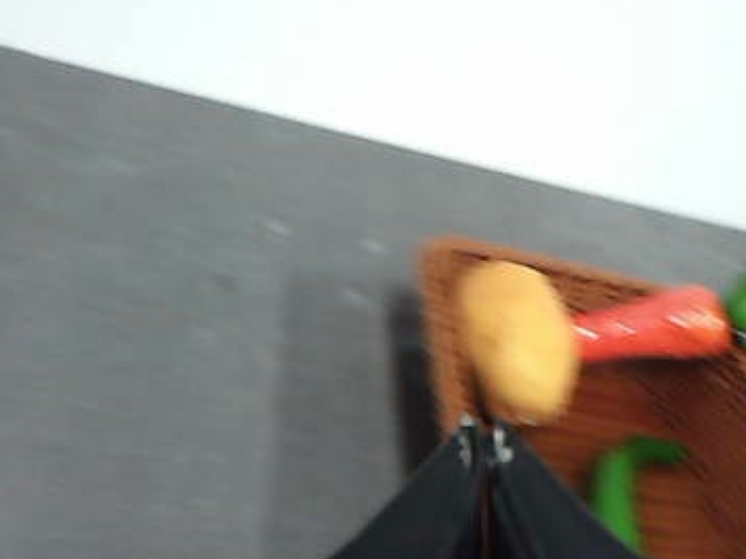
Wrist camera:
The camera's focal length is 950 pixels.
Question: Does the right half of the photo contain more or less of the potato than the left half?
(A) more
(B) less
Answer: (A)

Question: Turn the image a quarter turn anticlockwise: which of the potato or the pepper at (616,469) is then nearer the left-hand edge?
(A) the pepper
(B) the potato
Answer: (B)

Question: Turning the image 90 degrees counterclockwise, in which half would the potato land, bottom or top?
(A) bottom
(B) top
Answer: (B)

